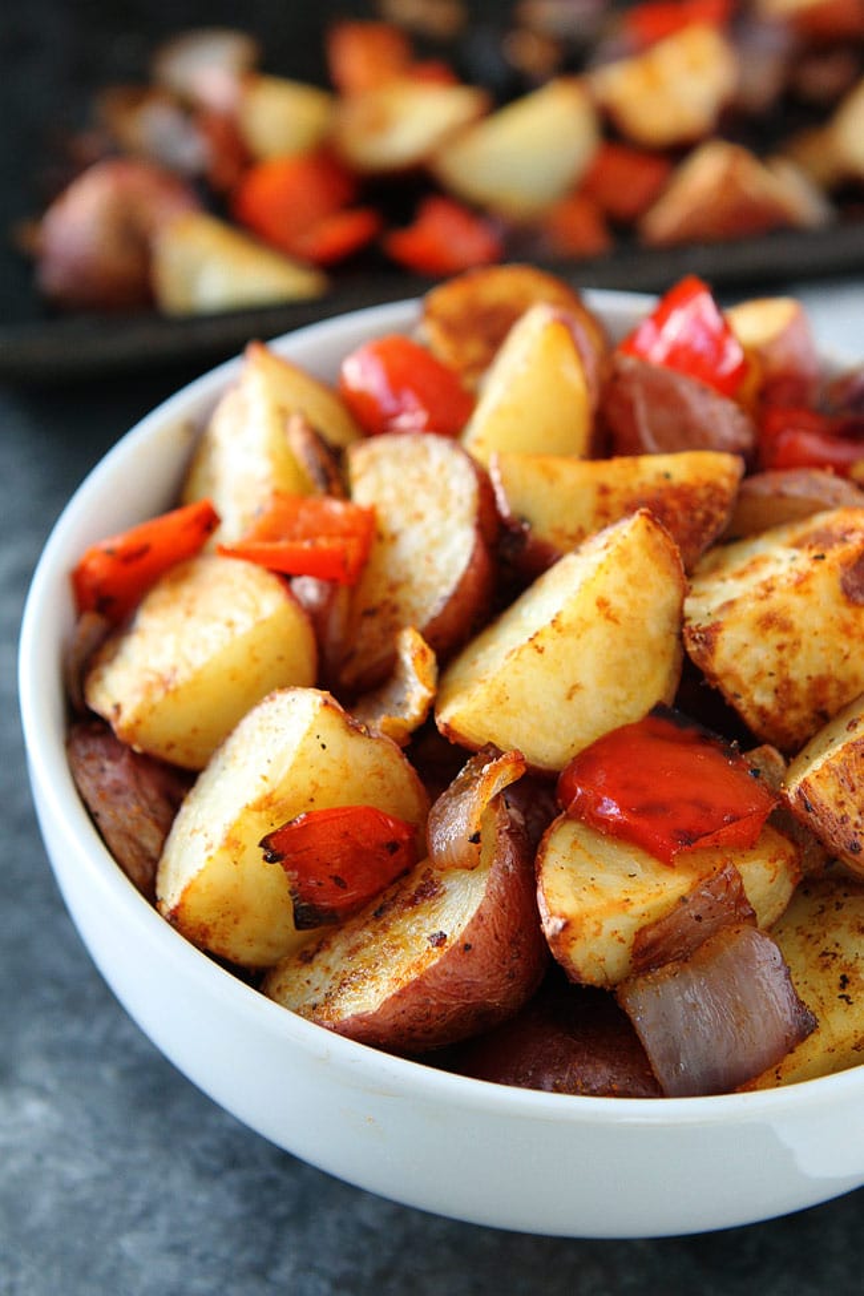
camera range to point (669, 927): 0.36 m
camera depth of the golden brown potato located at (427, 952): 0.36 m
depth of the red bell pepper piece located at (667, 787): 0.37 m
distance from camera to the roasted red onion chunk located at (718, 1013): 0.36 m
